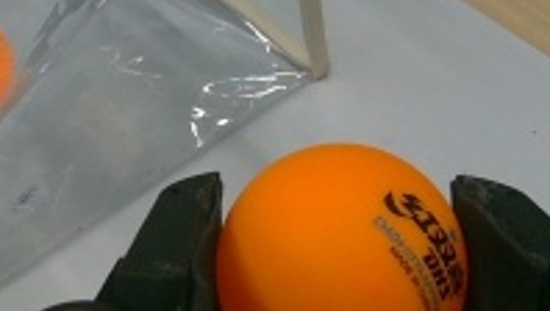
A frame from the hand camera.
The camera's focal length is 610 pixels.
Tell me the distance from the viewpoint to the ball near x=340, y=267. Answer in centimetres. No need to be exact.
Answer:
about 7 cm
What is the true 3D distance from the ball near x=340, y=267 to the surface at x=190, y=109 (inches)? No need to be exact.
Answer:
about 10 in
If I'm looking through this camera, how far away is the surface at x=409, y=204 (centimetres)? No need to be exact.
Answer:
about 7 cm
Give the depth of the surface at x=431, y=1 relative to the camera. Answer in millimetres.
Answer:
about 361 mm
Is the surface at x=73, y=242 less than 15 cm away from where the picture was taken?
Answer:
no
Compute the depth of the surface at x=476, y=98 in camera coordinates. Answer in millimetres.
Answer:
about 313 mm
